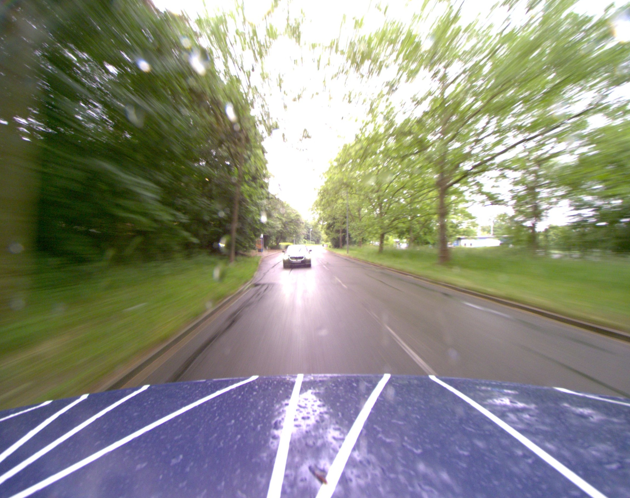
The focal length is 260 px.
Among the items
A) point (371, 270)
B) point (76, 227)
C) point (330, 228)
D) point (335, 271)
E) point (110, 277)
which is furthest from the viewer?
point (330, 228)

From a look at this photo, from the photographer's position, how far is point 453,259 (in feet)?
45.4

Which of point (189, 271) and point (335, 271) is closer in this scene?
point (189, 271)

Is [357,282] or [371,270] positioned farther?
[371,270]

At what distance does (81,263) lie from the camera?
7763 mm

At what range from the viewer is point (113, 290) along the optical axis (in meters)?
6.41

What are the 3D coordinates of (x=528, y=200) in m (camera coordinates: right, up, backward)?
(18.27, 4.20, -23.10)

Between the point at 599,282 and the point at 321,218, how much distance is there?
38658mm

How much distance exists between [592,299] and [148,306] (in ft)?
34.8

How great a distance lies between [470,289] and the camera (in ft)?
27.5

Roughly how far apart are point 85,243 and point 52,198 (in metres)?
3.23

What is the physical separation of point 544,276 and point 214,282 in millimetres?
11291

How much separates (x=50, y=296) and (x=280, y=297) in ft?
17.7

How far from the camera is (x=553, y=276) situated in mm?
9415

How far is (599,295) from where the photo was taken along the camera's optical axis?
23.3ft

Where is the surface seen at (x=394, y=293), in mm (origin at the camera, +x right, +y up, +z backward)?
(2561, -1444, -8512)

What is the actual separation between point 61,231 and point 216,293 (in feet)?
13.4

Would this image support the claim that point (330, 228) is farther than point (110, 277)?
Yes

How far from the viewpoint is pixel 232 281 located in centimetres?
950

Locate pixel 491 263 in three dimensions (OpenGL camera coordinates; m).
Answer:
(8.28, -0.68, -12.64)

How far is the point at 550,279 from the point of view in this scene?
29.0 ft

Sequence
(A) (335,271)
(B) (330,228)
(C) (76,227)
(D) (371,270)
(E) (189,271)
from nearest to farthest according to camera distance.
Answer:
(C) (76,227) < (E) (189,271) < (A) (335,271) < (D) (371,270) < (B) (330,228)

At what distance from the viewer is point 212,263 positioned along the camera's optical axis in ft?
44.7
